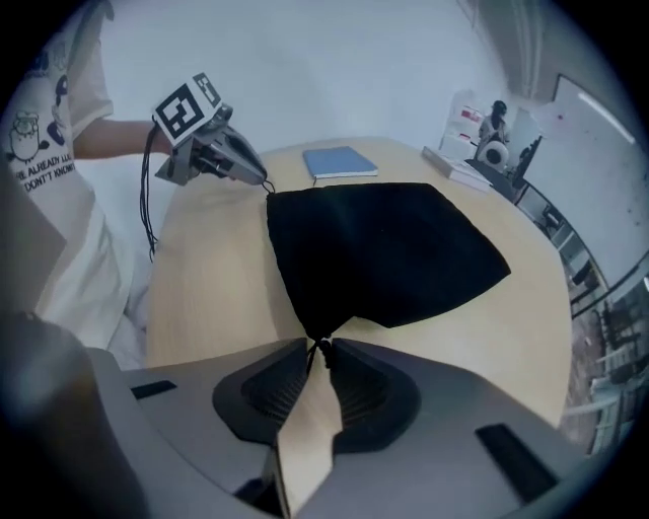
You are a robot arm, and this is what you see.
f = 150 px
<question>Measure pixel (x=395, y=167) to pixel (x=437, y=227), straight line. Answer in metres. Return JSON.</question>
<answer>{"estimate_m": 0.264}</answer>
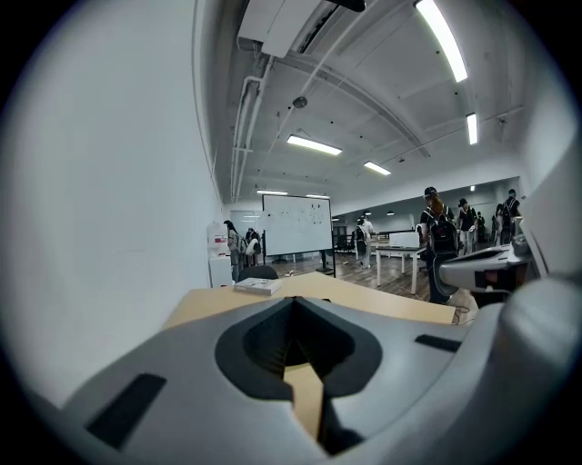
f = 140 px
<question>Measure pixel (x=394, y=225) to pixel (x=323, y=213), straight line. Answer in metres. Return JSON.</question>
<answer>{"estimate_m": 4.137}</answer>
